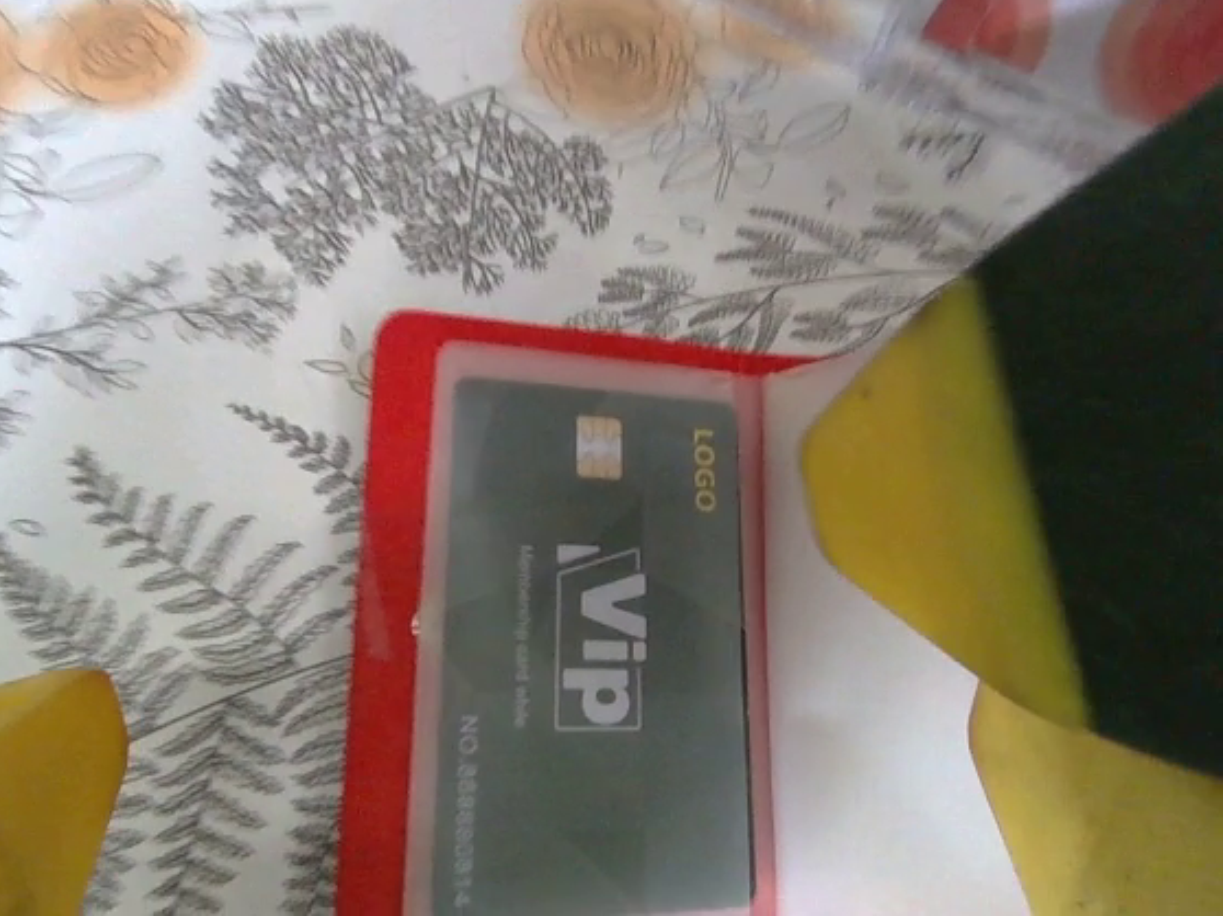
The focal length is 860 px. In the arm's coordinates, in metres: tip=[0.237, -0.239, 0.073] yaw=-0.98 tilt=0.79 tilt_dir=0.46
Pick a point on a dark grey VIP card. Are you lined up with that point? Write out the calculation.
Dark grey VIP card: pixel (592, 796)
Where the gripper would land if lowered straight down: (503, 696)
Offset right in the image: about 0.015 m
Offset up in the image: about -0.016 m
Image right, in the arm's axes = (cos(yaw), sin(yaw)) = (cos(-0.98), sin(-0.98)) = (0.557, -0.830)
Image up, in the arm's axes = (-sin(yaw), cos(yaw)) = (0.830, 0.557)
Move = offset right * image right + offset up * image up = 0.015 * (0.557, -0.830) + (-0.016) * (0.830, 0.557) = (-0.005, -0.021) m
Goal = tip + move = (0.237, -0.239) + (-0.005, -0.021) = (0.232, -0.260) m
Length of the move = sqrt((-0.005)^2 + (-0.021)^2) = 0.022 m
Lined up (within 0.02 m)? 0.022 >= 0.02, so no
